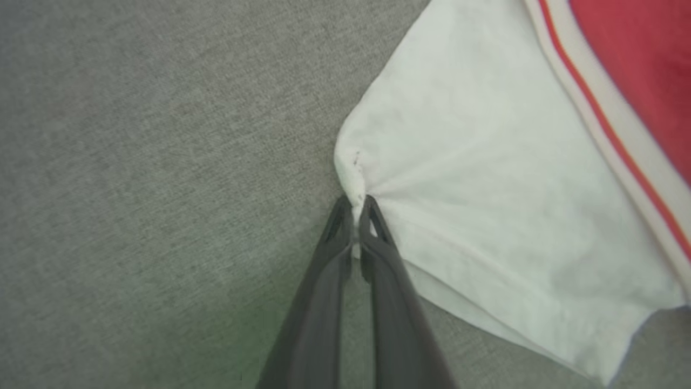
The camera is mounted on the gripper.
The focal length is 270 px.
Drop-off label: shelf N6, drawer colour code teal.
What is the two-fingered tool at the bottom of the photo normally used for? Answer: Gripping and picking things up
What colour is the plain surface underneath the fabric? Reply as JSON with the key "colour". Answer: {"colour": "grey"}
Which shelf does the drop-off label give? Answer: The label gives shelf N6.
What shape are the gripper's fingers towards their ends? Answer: They are long and taper to narrow tips.
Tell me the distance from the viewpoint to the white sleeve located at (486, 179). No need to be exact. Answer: Approximately 0.10 m
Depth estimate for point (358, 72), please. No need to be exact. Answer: Approximately 0.10 m
